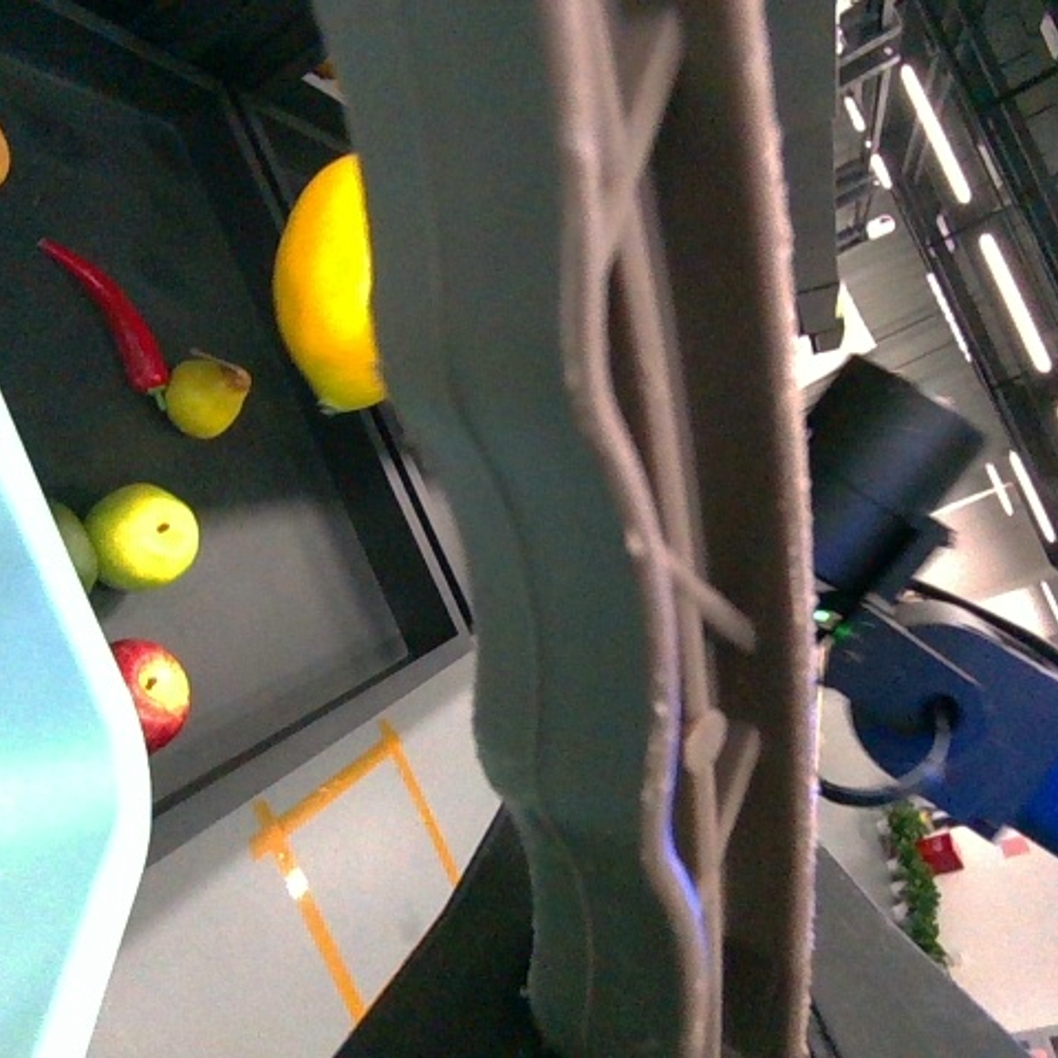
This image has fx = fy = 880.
viewer distance to the yellow fruit @ (208, 386) (millimeters): 774
the yellow fruit @ (208, 386) est. width (millimeters): 63
